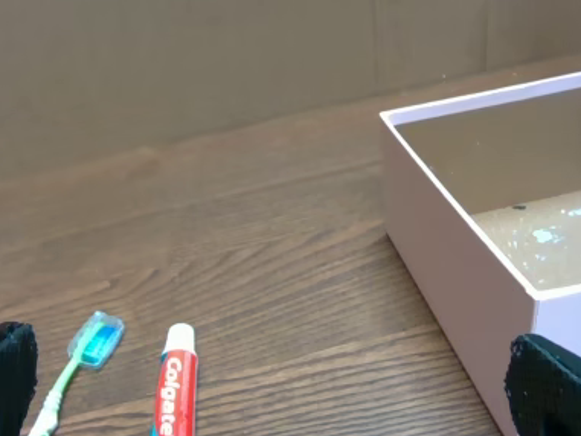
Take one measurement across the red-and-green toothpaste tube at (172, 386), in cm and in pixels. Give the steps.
True span ≈ 2.0 cm
Opposite edges: (159, 385), (195, 389)
Span in pixels = √((195 - 159)² + (389 - 385)²) = 36 px
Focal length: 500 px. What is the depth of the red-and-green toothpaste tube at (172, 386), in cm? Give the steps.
Distance = focal length · true span / span in pixels = 500 · 2.0 / 36 = 27.8 cm
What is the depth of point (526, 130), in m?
0.354
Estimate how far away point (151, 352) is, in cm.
32.4
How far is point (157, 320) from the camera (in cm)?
34.8
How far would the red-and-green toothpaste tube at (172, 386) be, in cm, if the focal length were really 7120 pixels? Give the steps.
Distance = focal length · true span / span in pixels = 7120 · 2.0 / 36 = 395.6 cm
